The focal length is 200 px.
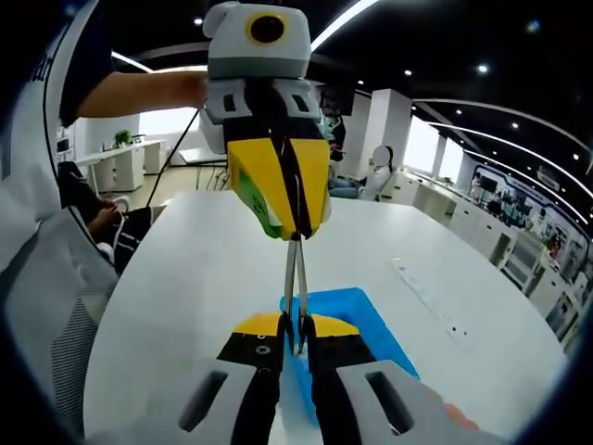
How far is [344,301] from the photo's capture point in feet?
0.878

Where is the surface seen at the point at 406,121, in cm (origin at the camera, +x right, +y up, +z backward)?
(230.0, 221.2, -327.5)

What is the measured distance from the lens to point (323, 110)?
5.505 feet

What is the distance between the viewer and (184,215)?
472 mm

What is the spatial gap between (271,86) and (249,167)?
0.087 m

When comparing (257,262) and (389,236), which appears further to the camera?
(389,236)

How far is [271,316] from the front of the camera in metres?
0.097

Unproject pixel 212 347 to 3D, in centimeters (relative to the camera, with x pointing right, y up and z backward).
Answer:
(-10.7, -15.1, -19.3)

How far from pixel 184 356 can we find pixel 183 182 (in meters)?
3.329

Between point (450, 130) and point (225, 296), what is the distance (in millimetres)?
6225

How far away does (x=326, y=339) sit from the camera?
78mm

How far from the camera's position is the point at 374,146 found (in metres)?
3.574

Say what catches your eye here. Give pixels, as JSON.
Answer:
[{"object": "container", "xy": [357, 324]}, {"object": "tweezers", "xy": [290, 276]}]

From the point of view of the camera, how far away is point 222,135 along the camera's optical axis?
9.2 centimetres

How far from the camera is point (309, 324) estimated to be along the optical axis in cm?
9.2

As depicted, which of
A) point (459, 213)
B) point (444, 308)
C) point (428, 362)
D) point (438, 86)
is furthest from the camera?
point (438, 86)

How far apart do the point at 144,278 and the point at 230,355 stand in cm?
30.8

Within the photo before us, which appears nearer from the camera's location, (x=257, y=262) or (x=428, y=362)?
(x=428, y=362)
